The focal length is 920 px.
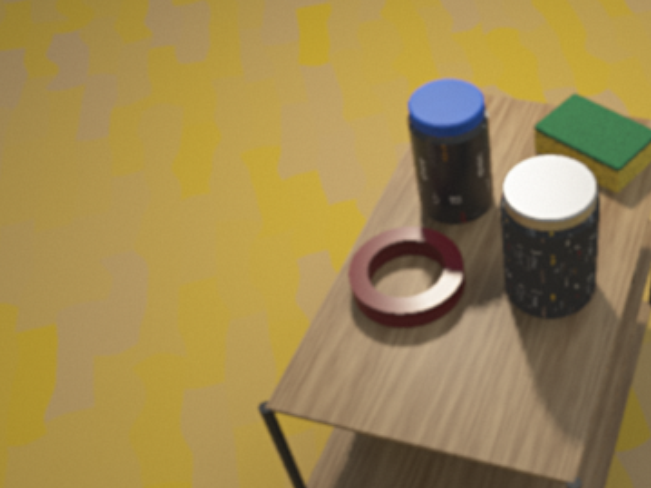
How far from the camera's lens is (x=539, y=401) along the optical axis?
0.78m

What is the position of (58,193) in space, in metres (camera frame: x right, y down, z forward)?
(-0.425, -0.080, 1.617)

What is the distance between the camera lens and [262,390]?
1.26 meters

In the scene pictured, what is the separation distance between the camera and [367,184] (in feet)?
4.93

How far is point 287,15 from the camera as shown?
1.88 m

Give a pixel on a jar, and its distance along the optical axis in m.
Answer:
(550, 236), 0.761 m

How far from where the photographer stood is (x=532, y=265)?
0.79 meters

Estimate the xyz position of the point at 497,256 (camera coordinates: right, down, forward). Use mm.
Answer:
(171, 12, 911)

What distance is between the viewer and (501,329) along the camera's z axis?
33.37 inches

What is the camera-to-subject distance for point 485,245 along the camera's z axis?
0.93 meters

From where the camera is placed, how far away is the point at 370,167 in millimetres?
1530

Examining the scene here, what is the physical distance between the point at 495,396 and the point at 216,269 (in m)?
0.71
